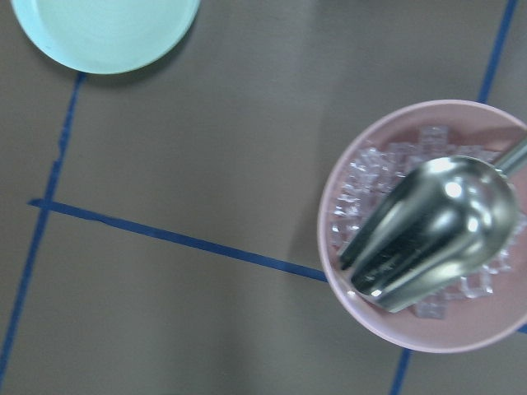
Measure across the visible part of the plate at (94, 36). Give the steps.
True size ≈ 15.3 cm
Opposite edges: (28, 37), (182, 37)
Apparent size = 182 - 28 = 154 px
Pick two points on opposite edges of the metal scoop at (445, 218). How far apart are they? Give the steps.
True size ≈ 14.0 cm
Opposite edges: (350, 269), (510, 184)
Apparent size = √((510 - 350)² + (269 - 184)²) = 181 px
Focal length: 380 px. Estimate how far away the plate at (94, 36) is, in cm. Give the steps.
Depth = focal length · true size / apparent size = 380 · 15.3 / 154 = 37.8 cm
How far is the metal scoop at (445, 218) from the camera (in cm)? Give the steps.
Depth = focal length · true size / apparent size = 380 · 14.0 / 181 = 29.4 cm
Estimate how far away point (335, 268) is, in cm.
33.1
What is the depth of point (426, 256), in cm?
31.2
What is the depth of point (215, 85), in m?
0.39
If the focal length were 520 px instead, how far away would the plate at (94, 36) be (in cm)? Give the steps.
Depth = focal length · true size / apparent size = 520 · 15.3 / 154 = 51.7 cm
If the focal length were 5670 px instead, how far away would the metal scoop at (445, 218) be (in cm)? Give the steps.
Depth = focal length · true size / apparent size = 5670 · 14.0 / 181 = 438.6 cm
